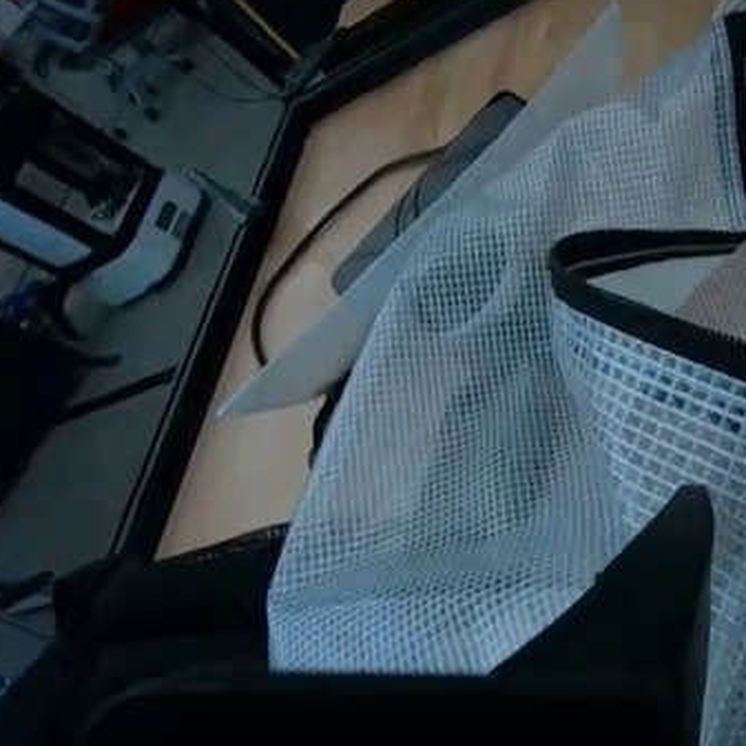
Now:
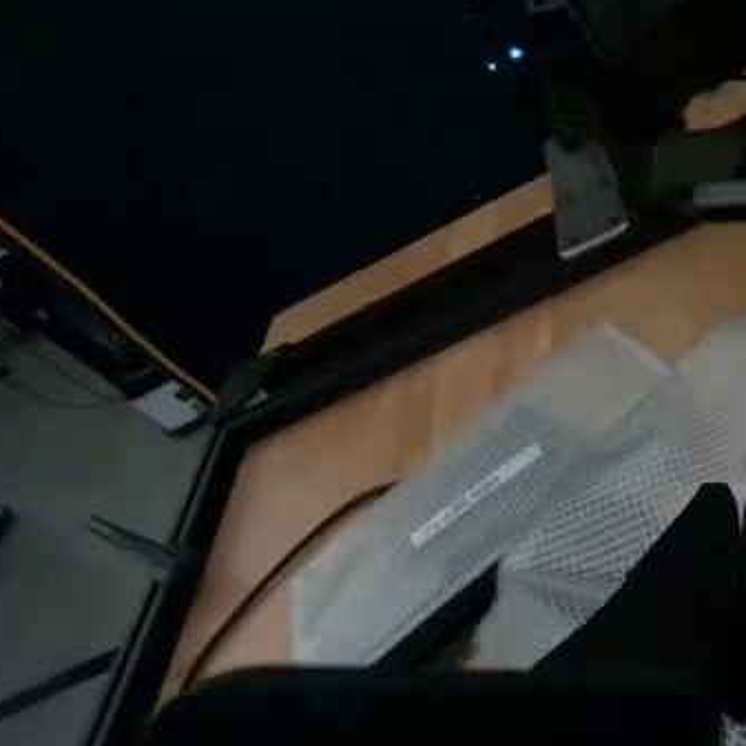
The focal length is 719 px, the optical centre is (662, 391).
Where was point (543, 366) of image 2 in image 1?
[534, 56]
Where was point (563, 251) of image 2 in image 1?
out of view
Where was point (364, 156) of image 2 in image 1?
out of view
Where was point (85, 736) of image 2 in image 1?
[193, 325]
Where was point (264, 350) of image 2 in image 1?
[327, 35]
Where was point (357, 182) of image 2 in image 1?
out of view
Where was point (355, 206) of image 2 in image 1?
out of view
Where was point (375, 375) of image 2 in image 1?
[408, 61]
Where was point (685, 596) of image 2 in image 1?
on the gripper
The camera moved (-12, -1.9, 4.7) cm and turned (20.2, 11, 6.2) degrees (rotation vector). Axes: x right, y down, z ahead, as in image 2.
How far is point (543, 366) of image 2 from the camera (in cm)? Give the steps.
Same point in image 1: (534, 56)
Lens distortion: small
Without the rotation = (534, 56) rotated by (-20.2, -11, -6.2) degrees = (381, 343)
Shift in x = 381 - 543 = -162 px
Pixels from centre = 381 - 662 = -281 px
Depth = (focal length * move right - pixels from centre * move ahead) / shift = (719 * (-12) - (-281) * 4.7) / (-162) = (-8628 - (-1320.7)) / (-162) = -7307.3 / (-162) = 45.1 cm
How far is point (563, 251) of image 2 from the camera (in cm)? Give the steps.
Same point in image 1: out of view, so can't triangulate
Estimated depth ≈ 48.0 cm
